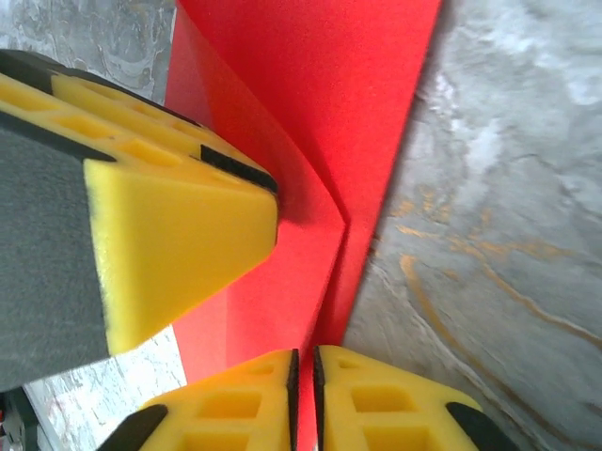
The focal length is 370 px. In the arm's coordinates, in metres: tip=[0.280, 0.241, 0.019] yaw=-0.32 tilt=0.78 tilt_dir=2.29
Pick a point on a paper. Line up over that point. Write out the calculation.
Paper: pixel (348, 85)
Spot straight below the gripper: (315, 359)
Offset right in the image ≈ 0.012 m
Offset up in the image ≈ 0.067 m
Image right, in the arm's axes = (cos(yaw), sin(yaw)) = (cos(-0.32), sin(-0.32)) = (0.949, -0.315)
Image up, in the arm's axes = (-sin(yaw), cos(yaw)) = (0.315, 0.949)
Move = offset right * image right + offset up * image up = 0.012 * (0.949, -0.315) + 0.067 * (0.315, 0.949) = (0.032, 0.060) m
Goal = tip + move = (0.280, 0.241) + (0.032, 0.060) = (0.312, 0.301) m
Length of the move = sqrt(0.032^2 + 0.060^2) = 0.068 m
Lined up to begin with (within 0.02 m)? 0.068 >= 0.02, so no
